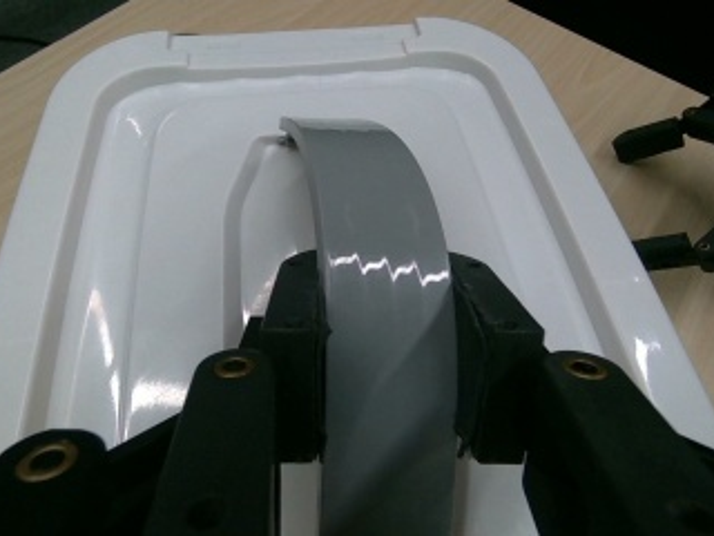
(1) Determine the distance from pixel (547, 54) to pixel (391, 340).
(A) 426 millimeters (B) 630 millimeters (C) 195 millimeters (D) 288 millimeters
Solution: (A) 426 millimeters
(2) Determine the distance from pixel (333, 293) to pixel (12, 50).
(A) 1612 millimeters (B) 764 millimeters (C) 362 millimeters (D) 171 millimeters
Solution: (A) 1612 millimeters
(3) Determine the distance from pixel (552, 365) to pixel (375, 376).
(A) 46 millimeters (B) 27 millimeters
Solution: (B) 27 millimeters
(4) I'm trying to tell which is farther from the camera, pixel (552, 365) or pixel (699, 222).
(A) pixel (552, 365) (B) pixel (699, 222)
Solution: (B) pixel (699, 222)
(5) what's the gap in depth from pixel (375, 376) to pixel (12, 50)
(A) 686 millimeters (B) 1182 millimeters (C) 398 millimeters (D) 2038 millimeters
Solution: (B) 1182 millimeters
(6) Estimate the distance between the camera and pixel (547, 54).
(A) 1814 millimeters (B) 424 millimeters (C) 878 millimeters (D) 205 millimeters
Solution: (B) 424 millimeters
(7) Are the camera and pixel (391, 340) more than 30 millimeters apart?
(A) No (B) Yes
Solution: (B) Yes
